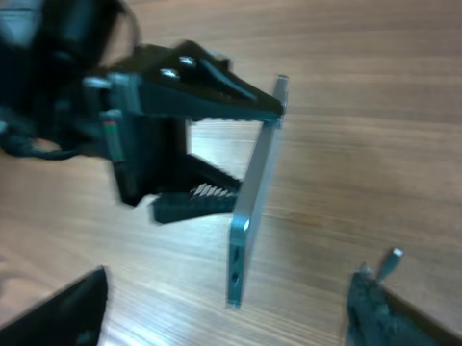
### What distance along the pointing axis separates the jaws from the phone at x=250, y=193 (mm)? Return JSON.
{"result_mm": 43}

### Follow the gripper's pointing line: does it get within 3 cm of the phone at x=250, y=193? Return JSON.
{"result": true}

